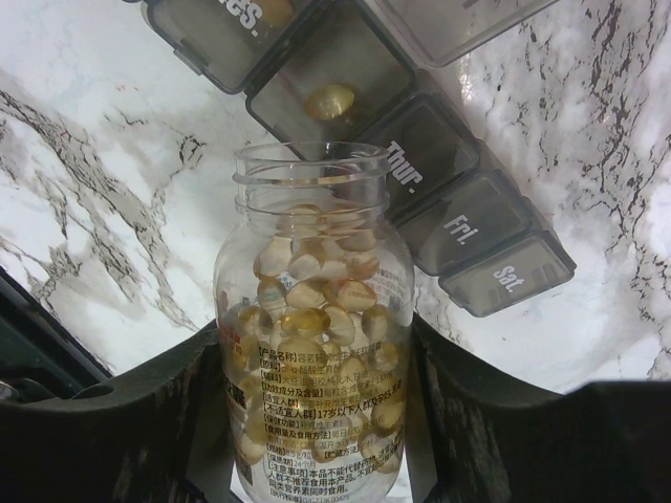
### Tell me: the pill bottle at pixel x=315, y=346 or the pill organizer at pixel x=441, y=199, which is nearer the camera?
The pill bottle.

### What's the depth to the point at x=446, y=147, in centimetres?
10.9 cm.

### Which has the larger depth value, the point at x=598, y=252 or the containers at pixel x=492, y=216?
The point at x=598, y=252.

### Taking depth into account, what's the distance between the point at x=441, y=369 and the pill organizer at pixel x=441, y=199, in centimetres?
5.4 cm.

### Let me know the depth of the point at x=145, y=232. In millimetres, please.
172 mm.

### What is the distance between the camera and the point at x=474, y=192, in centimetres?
11.7 cm.

